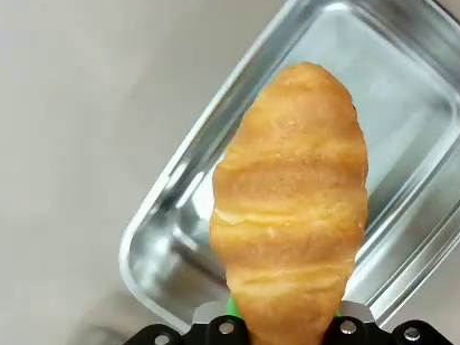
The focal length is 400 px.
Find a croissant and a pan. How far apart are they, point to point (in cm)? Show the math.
Croissant: pixel (290, 201), depth: about 10.3 cm
Pan: pixel (425, 134), depth: about 21.5 cm
Offset in the image plane: about 8.2 cm
Depth offset = 21.5 - 10.3 = 11.2 cm
Total distance = sqrt(offset in the image plane^2 + depth offset^2) = sqrt(8.2^2 + 11.2^2) = 13.9 cm
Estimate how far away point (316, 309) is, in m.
0.101
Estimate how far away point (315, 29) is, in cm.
20.1
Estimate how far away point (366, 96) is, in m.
0.212
